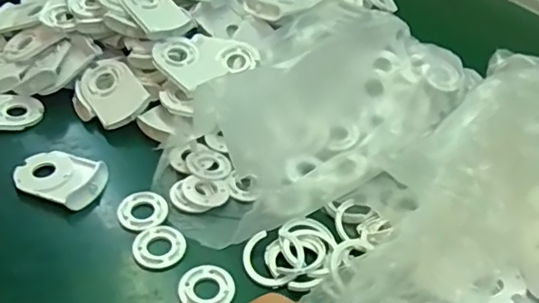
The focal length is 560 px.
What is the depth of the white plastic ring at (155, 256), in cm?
48.8
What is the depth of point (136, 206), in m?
0.514
